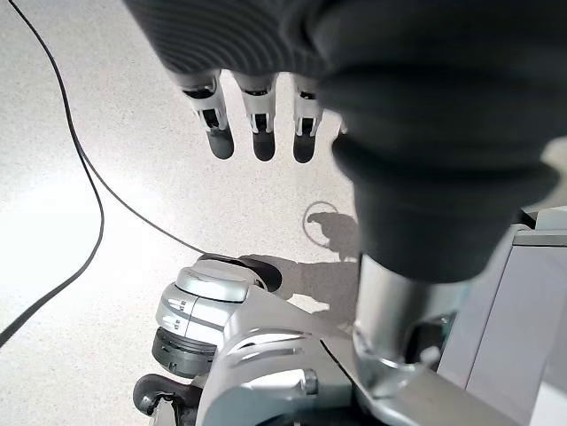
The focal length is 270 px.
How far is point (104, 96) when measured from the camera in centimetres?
61.8

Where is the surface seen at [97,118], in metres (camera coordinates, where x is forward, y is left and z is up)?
(0.610, 0.402, 0.256)

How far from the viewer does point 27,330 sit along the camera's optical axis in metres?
0.532

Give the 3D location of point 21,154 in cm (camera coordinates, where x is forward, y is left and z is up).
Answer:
(56.3, 52.8, 16.2)

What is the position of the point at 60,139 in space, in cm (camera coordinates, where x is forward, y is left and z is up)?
(58.5, 46.4, 20.1)

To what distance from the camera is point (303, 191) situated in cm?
71.0

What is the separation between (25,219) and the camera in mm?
548

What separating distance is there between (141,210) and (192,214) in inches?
4.24

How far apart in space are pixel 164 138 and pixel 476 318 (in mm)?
814

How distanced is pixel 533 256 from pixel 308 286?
0.476m

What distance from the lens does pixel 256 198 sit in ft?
2.219

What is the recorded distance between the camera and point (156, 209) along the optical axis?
0.613 m

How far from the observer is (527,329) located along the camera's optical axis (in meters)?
0.505

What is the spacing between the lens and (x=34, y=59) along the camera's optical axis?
1.950 ft

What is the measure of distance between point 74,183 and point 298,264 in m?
0.523

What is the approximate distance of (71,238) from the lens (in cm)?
56.5

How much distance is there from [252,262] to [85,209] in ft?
1.210

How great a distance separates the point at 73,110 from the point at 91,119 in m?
0.040
